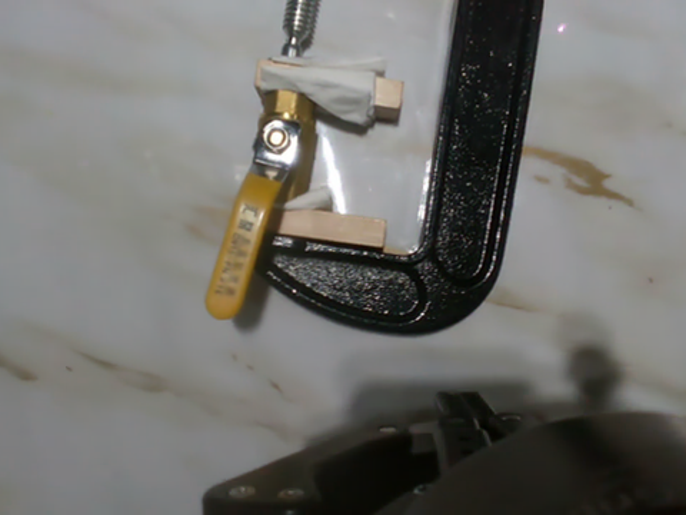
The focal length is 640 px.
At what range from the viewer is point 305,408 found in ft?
1.16

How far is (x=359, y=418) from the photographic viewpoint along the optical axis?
13.88 inches

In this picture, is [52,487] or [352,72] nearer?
[352,72]

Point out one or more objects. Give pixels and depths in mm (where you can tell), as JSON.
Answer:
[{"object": "marble table", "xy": [53, 143], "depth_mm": 358}, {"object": "water tap", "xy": [276, 158]}, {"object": "yellow lever", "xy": [246, 235], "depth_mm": 290}, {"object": "black C-clamp", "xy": [476, 170], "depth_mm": 342}]

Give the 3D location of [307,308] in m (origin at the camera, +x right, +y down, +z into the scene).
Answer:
(-0.019, 0.028, 0.353)

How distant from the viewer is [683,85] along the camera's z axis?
35.3 centimetres

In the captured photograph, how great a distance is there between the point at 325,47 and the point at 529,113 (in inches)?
4.64

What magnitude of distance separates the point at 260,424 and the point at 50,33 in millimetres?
243

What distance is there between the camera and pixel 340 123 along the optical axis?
35.7cm

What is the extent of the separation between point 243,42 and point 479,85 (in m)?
0.13

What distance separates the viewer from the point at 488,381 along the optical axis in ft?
1.16

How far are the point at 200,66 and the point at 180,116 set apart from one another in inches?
1.17

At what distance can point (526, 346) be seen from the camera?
352 mm

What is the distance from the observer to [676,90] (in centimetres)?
35.3

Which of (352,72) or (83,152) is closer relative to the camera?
(352,72)

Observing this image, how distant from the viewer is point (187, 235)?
356 mm

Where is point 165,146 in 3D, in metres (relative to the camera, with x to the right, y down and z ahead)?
(-0.098, -0.061, 0.357)
